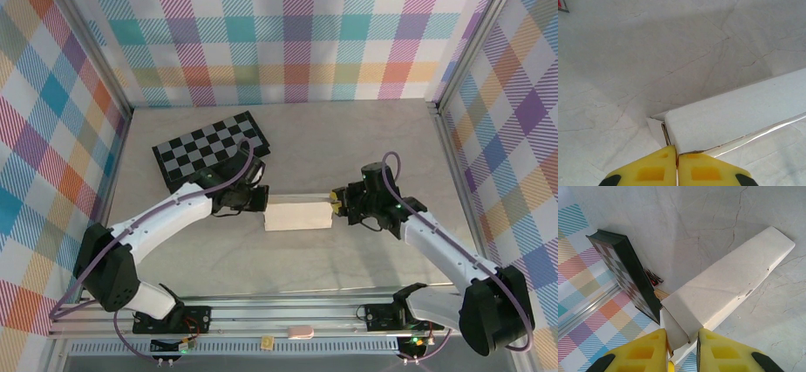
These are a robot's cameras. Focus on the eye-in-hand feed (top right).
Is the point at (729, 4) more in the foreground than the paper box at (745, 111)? no
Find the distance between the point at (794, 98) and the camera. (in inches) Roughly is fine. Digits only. 5
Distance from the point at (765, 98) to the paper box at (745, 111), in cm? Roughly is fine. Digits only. 2
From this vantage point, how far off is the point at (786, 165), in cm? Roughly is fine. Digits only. 29
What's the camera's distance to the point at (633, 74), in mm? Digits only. 209
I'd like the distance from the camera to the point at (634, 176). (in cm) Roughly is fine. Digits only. 6
